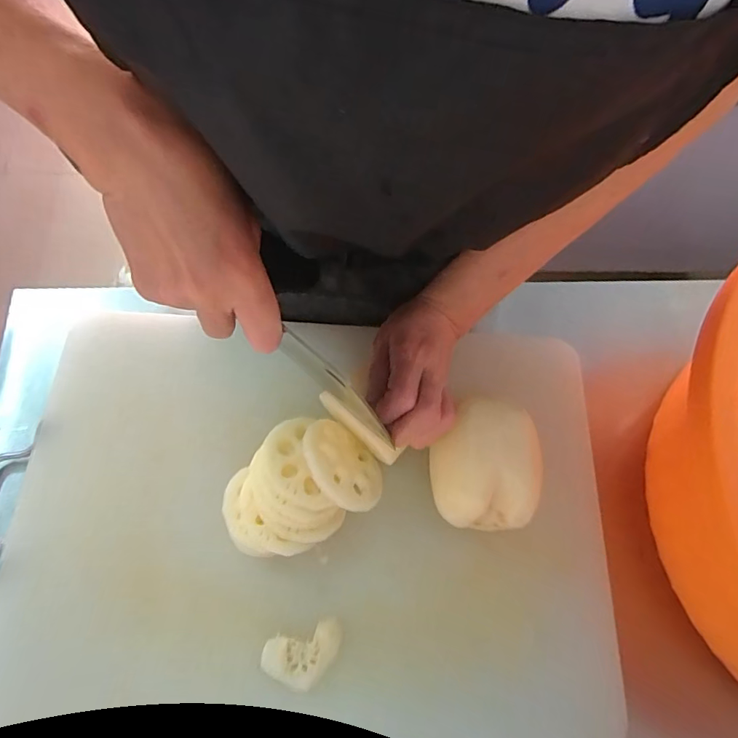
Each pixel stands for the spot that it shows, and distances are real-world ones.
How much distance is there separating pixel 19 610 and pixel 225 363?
0.224 metres

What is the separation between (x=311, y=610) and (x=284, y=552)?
48 millimetres

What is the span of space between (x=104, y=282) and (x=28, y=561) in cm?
123.4

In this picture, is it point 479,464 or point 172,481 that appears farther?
point 172,481

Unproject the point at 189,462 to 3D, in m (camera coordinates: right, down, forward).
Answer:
(-0.145, 0.076, 0.382)

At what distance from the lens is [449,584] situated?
0.367m

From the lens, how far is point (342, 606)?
0.347 meters

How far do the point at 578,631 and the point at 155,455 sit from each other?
354 mm

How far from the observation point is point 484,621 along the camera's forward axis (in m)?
0.359

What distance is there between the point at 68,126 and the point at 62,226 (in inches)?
56.42

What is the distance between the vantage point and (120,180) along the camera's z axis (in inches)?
8.85

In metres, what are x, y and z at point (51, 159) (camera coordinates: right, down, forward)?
(-0.952, -0.627, 1.411)

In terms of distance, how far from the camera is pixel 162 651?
12.90 inches

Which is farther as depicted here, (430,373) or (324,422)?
(324,422)

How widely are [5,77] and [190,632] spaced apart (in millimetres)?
341

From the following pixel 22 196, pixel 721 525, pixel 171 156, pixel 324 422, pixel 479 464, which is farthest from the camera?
pixel 22 196

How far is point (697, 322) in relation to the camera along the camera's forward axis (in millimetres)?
453

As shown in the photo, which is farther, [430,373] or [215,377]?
[215,377]

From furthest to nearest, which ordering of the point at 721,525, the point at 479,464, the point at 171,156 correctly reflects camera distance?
the point at 479,464 > the point at 721,525 > the point at 171,156

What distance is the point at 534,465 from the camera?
1.090 feet

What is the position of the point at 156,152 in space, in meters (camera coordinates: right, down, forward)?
(-0.099, -0.101, 0.220)

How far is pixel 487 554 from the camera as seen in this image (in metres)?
0.378

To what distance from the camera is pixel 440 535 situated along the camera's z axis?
38.0cm
